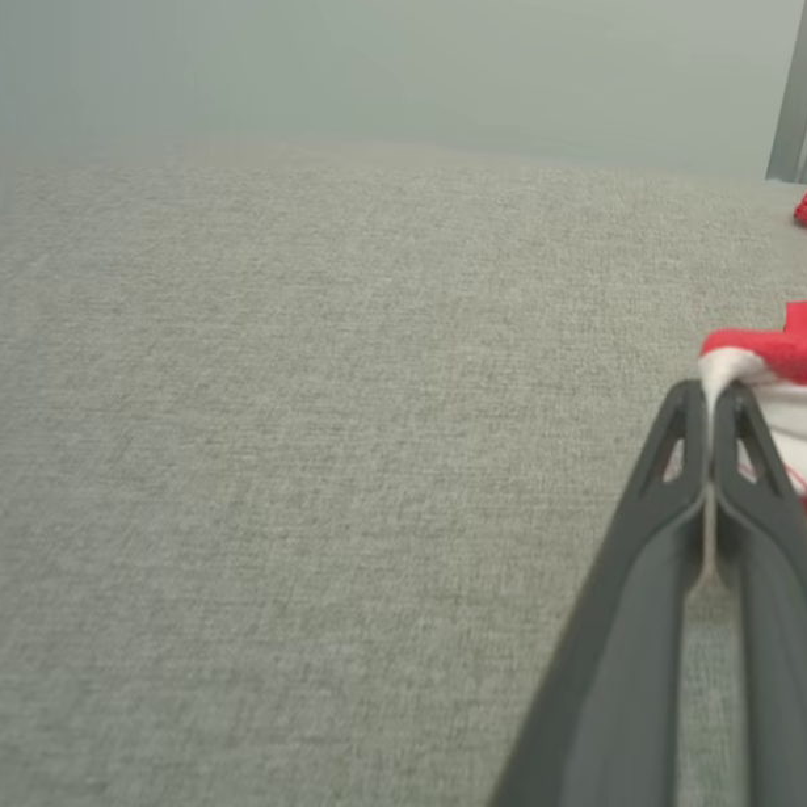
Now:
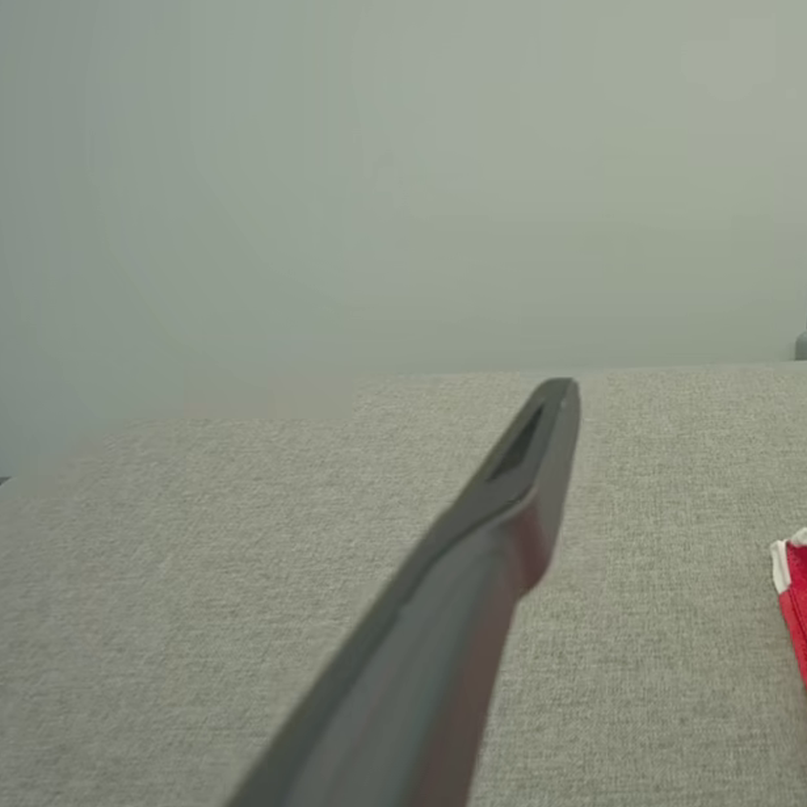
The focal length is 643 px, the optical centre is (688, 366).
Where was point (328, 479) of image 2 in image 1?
[234, 206]
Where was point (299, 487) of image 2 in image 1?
[200, 210]
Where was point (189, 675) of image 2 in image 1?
[60, 361]
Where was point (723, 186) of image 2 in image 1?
[698, 5]
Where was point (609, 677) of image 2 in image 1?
[542, 398]
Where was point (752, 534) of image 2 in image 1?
[702, 299]
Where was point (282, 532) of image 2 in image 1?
[178, 246]
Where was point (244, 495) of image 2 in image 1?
[134, 211]
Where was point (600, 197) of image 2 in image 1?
out of view
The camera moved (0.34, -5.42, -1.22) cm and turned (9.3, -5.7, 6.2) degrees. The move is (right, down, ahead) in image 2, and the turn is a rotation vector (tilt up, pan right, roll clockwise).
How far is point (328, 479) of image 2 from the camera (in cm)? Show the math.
In image 1: (234, 206)
Lens distortion: too large to triangulate
Depth ≈ 28.8 cm
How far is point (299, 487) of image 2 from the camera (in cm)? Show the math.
In image 1: (200, 210)
Lens distortion: too large to triangulate
Depth ≈ 28.4 cm
